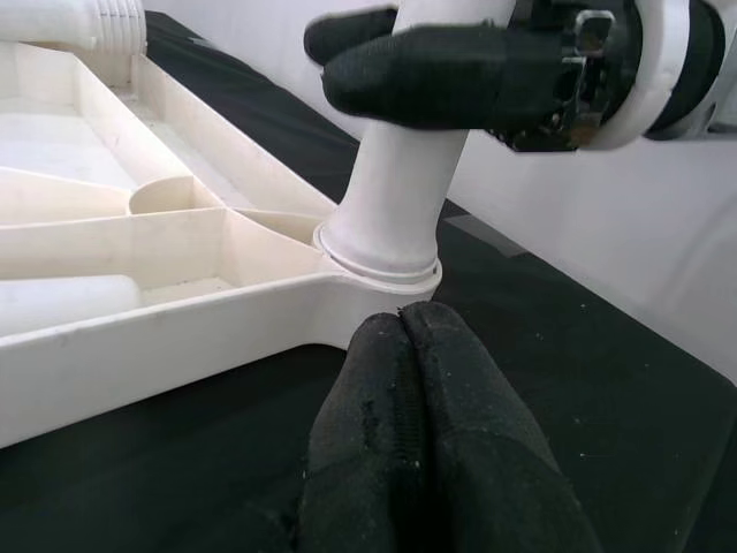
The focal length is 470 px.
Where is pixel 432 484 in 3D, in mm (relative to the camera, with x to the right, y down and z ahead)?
(8, 26, 60)

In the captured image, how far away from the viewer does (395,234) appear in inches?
8.24

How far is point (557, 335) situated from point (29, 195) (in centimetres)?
30.6

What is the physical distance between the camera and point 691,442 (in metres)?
0.261

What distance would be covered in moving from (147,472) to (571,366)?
23.9cm

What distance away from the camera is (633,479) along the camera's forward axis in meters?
0.226

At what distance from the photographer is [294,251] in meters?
0.223

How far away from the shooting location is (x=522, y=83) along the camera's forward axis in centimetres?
13.6

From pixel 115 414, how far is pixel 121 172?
20.2cm

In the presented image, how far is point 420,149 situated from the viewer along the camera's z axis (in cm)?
18.4

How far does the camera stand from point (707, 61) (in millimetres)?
145

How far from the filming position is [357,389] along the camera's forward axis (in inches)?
2.69

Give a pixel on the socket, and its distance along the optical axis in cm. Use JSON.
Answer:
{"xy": [349, 302], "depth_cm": 21.7}

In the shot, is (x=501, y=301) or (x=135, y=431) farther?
(x=501, y=301)

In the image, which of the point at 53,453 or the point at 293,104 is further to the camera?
the point at 293,104

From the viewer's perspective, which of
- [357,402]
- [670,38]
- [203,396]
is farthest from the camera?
[203,396]

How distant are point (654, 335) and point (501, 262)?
0.126 meters

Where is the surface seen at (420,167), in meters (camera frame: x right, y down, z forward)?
(0.020, -0.045, 0.191)
